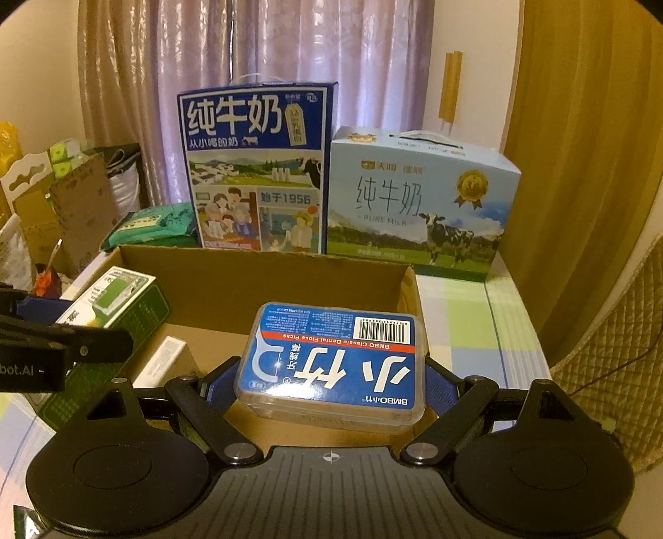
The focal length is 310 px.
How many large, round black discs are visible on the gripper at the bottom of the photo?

Two discs

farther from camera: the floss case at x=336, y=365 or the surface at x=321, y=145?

the surface at x=321, y=145

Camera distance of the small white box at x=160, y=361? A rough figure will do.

26 cm

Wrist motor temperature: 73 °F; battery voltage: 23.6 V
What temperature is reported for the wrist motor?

The wrist motor temperature is reported as 73 °F.

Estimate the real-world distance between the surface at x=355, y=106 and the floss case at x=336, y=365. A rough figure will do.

130 cm

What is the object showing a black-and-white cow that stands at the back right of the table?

A light blue milk carton

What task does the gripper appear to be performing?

The gripper appears to be moving a clear plastic case with a blue label into or out of an open cardboard box.

